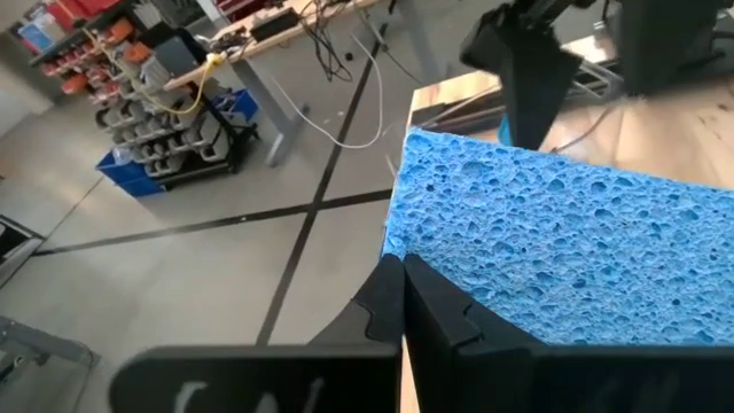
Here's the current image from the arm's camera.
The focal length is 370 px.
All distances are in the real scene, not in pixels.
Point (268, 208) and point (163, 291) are 0.81 m apart.
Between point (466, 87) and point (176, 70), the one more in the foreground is point (466, 87).
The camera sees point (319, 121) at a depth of 2.81 m.
